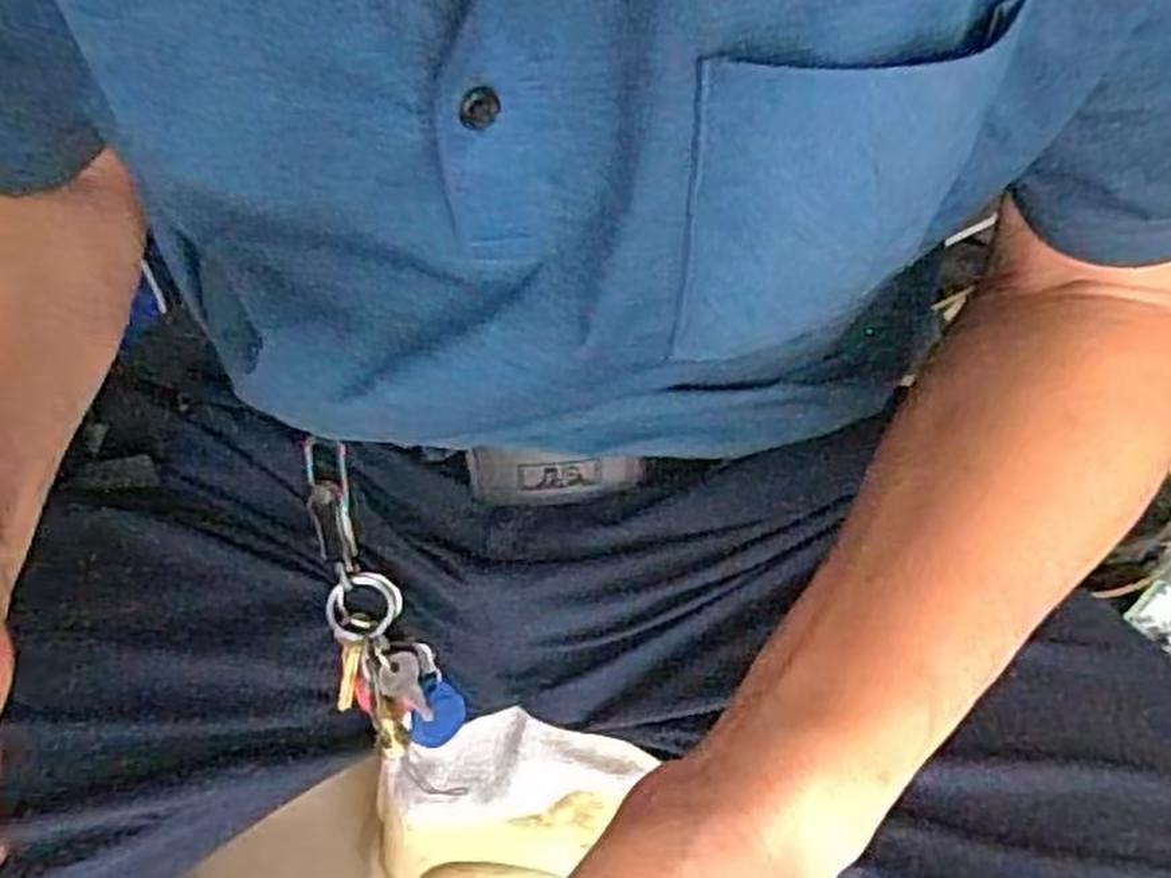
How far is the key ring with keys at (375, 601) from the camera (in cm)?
43.6
